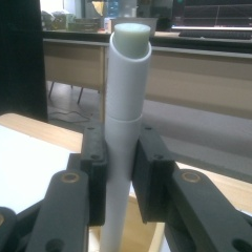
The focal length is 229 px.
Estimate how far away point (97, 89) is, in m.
1.848
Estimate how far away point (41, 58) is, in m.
1.359
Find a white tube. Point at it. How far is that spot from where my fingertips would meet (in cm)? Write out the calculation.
Where the fingertips would meet: at (114, 139), depth ≈ 11.2 cm
White tube: at (125, 121), depth ≈ 7.9 cm
Ahead = object depth − fingertip depth = 7.9 − 11.2 = -3.3 cm
Right of the fingertips ≈ 0.1 cm
Down from the fingertips ≈ -0.8 cm
Straight-line distance = √(ahead² + right² + down²) = √((-3.3)² + 0.1² + (-0.8)²) = 3.4 cm
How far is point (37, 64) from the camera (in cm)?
136.5
